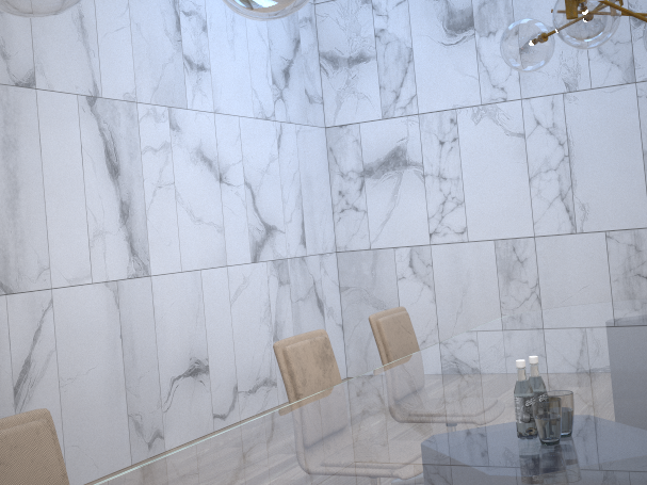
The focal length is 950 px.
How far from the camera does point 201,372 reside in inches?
285

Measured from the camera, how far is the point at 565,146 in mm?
8359

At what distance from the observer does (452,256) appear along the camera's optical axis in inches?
350

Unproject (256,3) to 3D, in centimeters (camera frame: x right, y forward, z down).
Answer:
(-16, 220, -56)

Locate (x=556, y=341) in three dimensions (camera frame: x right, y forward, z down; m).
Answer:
(1.11, 4.51, 0.47)

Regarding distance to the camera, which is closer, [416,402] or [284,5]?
[284,5]

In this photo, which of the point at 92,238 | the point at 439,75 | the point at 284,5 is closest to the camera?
the point at 284,5

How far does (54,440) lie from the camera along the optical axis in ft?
9.33

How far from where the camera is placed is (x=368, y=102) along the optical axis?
9.20 m

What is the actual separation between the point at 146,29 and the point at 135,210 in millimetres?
1370

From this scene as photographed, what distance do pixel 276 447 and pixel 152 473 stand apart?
14.9 inches

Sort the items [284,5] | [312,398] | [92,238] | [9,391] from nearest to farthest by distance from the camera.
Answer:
[284,5]
[312,398]
[9,391]
[92,238]

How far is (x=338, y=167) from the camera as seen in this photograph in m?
9.38

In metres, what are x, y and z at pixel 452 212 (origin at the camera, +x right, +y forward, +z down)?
(1.21, 8.87, -0.28)

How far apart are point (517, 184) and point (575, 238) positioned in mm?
701

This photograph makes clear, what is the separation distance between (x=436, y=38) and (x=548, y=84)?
3.82ft

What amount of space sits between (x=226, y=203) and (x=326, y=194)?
1.83 metres

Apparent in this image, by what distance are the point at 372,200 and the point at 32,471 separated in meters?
6.73

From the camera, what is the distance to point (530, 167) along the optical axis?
851 cm

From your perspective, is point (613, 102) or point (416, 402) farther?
point (613, 102)

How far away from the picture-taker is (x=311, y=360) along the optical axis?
4.27 meters

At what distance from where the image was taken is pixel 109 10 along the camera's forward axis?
21.5ft

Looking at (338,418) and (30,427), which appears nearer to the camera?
(30,427)
